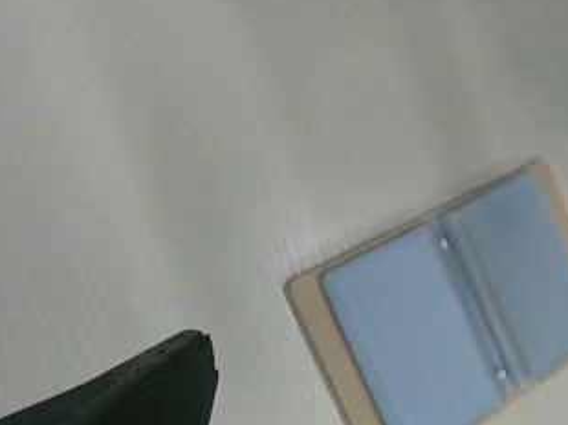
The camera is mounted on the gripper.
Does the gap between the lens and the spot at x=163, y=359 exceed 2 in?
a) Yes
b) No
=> a)
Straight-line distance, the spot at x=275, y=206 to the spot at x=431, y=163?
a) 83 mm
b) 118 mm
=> a)
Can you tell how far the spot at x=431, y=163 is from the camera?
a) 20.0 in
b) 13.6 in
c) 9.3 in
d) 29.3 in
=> b)
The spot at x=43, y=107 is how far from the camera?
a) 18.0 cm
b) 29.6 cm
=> b)
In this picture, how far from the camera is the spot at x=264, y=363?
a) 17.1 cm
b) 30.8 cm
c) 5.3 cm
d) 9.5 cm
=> b)
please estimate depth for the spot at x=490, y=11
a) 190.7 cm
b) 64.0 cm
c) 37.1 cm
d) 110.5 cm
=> c)
